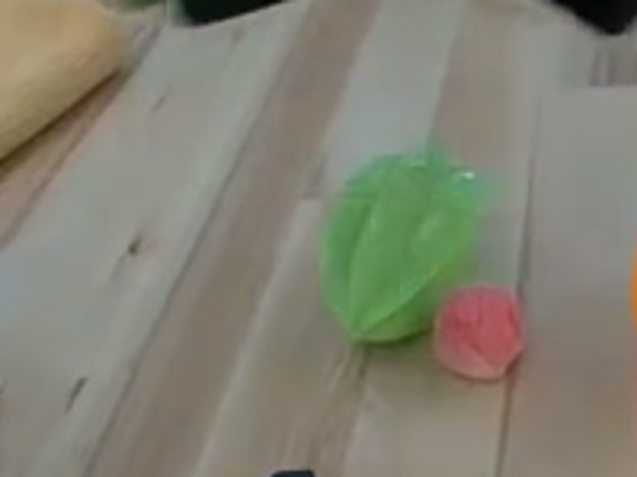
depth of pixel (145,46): 570 mm
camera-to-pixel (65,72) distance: 513 mm
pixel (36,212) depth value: 451 mm
